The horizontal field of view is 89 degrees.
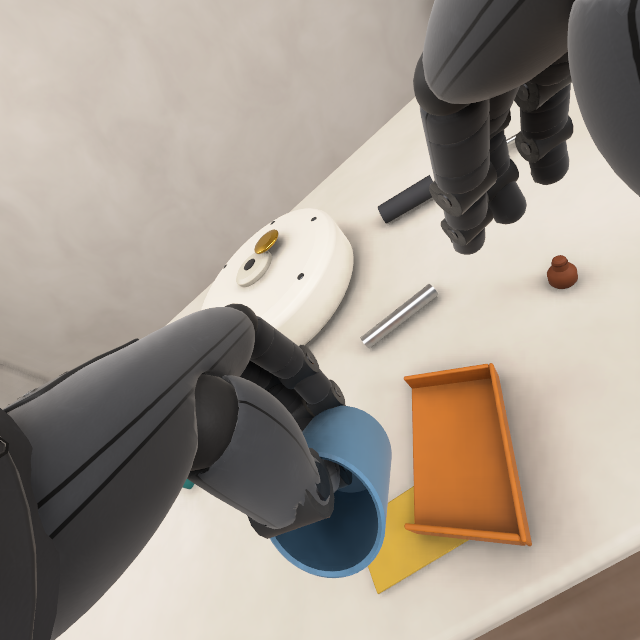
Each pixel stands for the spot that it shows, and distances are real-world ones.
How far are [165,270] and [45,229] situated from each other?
723mm

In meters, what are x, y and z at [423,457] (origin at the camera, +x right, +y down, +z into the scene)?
(0.106, 0.141, 0.333)

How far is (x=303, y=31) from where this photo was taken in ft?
6.158

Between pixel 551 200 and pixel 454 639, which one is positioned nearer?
pixel 454 639

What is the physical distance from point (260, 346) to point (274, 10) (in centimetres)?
239.2

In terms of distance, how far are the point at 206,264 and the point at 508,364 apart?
2454 mm

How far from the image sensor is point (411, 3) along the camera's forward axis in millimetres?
1947

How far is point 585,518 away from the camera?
0.807 feet

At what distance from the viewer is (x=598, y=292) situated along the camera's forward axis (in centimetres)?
32.7

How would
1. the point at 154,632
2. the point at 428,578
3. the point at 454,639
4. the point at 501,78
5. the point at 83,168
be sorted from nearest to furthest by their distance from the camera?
the point at 501,78 < the point at 454,639 < the point at 428,578 < the point at 154,632 < the point at 83,168

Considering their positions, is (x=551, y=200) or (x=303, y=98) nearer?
(x=551, y=200)

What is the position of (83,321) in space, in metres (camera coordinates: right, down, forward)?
(-1.802, 0.011, 2.474)

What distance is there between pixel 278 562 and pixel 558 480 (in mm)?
302

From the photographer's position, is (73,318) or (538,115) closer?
(538,115)

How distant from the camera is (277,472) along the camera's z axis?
0.090 metres

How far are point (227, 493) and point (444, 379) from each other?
1.031 ft

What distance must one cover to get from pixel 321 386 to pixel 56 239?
104.46 inches

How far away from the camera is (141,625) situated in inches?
17.21

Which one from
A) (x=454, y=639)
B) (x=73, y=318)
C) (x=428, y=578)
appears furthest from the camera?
(x=73, y=318)

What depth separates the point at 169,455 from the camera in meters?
0.064

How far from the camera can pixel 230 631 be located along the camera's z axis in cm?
36.0

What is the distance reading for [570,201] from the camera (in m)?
0.403

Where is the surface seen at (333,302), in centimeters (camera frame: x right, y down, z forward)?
(2.2, -2.9, 53.3)
